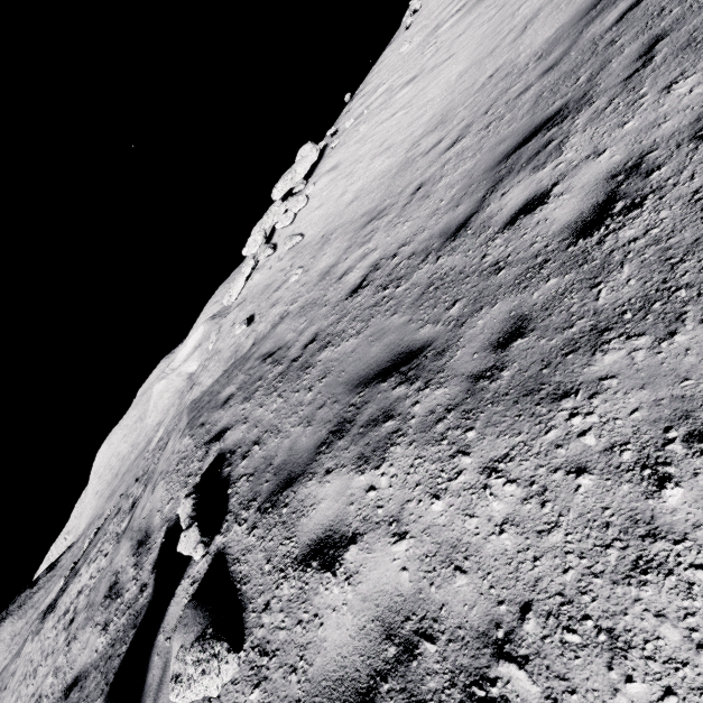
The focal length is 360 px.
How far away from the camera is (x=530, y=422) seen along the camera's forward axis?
7.45 ft

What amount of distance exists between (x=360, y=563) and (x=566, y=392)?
6.00ft

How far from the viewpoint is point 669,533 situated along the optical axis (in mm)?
1508

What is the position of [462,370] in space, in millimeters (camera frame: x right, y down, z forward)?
(962, 167, 3106)

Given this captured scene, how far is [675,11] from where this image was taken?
4184 mm

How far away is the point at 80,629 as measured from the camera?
6500mm

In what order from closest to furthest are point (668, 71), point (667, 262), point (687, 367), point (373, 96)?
point (687, 367), point (667, 262), point (668, 71), point (373, 96)

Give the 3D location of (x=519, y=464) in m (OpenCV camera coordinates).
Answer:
(1.01, 0.68, 2.15)

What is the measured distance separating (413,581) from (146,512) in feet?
22.2

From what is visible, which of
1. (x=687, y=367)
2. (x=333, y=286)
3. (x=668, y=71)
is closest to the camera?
(x=687, y=367)

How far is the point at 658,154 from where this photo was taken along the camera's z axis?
3.05m

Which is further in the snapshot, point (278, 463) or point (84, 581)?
point (84, 581)

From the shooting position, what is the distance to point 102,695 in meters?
3.96

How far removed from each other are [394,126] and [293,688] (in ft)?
47.7

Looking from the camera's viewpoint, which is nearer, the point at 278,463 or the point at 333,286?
the point at 278,463

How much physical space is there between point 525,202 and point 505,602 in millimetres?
4066

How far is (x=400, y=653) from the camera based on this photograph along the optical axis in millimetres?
2000

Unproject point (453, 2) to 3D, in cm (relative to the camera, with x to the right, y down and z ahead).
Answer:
(469, -1601, 1660)

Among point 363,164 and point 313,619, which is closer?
point 313,619

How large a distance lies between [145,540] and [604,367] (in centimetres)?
734

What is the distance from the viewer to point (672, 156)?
292cm

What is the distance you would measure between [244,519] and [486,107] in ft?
30.1

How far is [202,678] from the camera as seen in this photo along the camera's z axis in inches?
112
